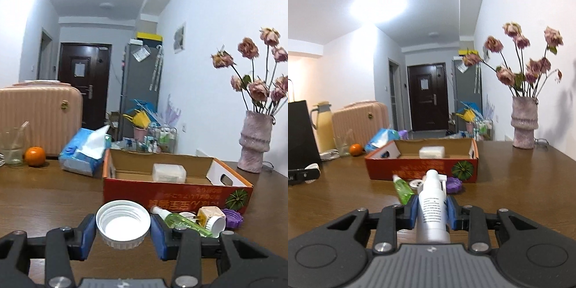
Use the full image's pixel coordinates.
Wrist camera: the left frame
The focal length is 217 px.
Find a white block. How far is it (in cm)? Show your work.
Location: (168, 172)
Edge pixels: (152, 172), (186, 174)
Apparent size = √((186 − 152)² + (174 − 172)²) = 34 px
Real size ≈ 9.3 cm
Distance = focal length × real size ÷ apparent size = 217 × 9.3 ÷ 34 = 59.4 cm
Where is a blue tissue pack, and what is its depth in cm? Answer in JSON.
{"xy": [84, 152], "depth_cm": 56.3}
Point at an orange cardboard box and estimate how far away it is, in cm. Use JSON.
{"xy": [171, 194], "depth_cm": 41.2}
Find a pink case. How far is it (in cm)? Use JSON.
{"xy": [37, 117], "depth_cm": 63.3}
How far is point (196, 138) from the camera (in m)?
1.830
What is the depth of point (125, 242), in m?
0.141
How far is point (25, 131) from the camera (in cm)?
62.8
